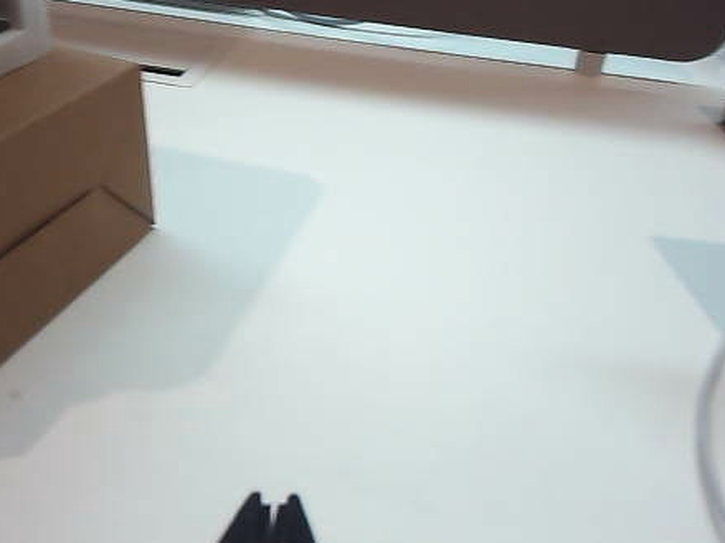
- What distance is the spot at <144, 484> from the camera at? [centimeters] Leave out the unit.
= 26.6
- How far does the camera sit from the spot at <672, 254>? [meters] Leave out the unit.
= 0.423
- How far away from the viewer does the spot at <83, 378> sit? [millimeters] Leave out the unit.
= 304
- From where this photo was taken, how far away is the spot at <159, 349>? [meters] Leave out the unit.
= 0.322
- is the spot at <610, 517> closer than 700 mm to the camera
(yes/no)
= yes
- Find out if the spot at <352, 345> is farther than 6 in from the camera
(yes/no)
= yes
